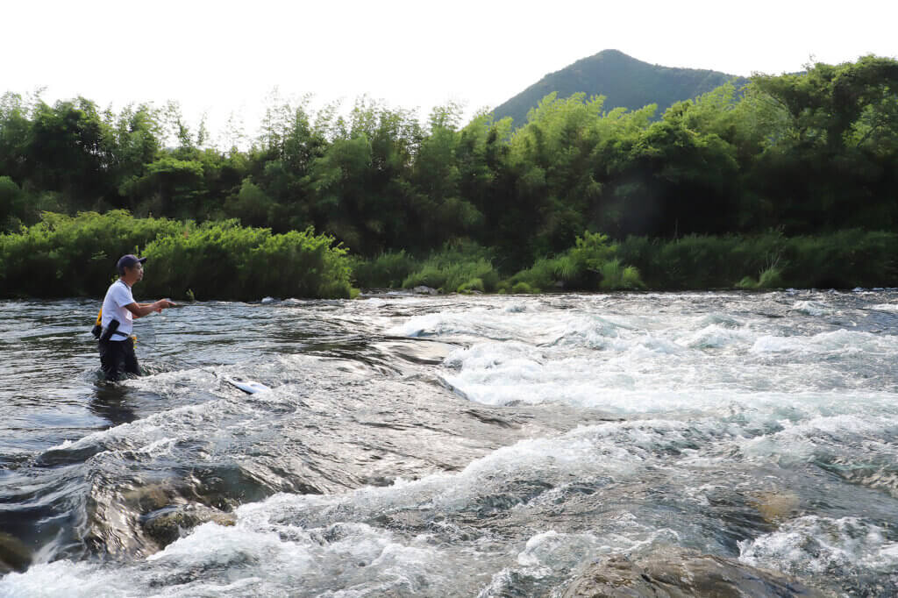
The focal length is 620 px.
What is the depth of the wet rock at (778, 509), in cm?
359.7
